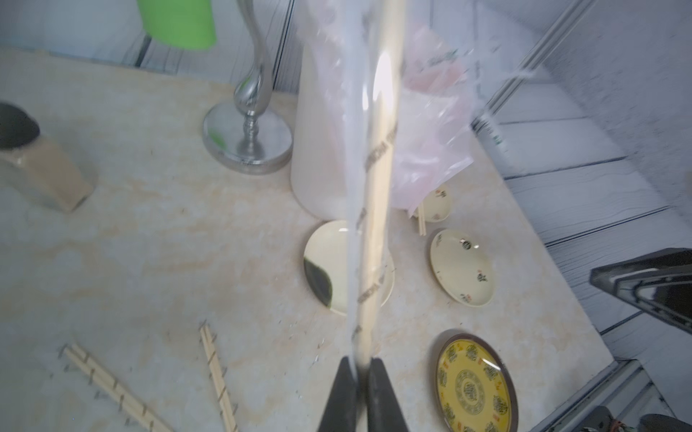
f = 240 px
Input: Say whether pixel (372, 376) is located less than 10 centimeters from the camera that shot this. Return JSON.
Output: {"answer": true}
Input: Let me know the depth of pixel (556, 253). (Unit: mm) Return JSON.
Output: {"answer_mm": 666}
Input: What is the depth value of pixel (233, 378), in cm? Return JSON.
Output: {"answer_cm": 26.9}
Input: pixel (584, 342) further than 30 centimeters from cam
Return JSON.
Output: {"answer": true}
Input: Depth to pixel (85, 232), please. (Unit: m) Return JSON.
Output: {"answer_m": 0.281}
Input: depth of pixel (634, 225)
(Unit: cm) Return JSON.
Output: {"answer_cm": 53.2}
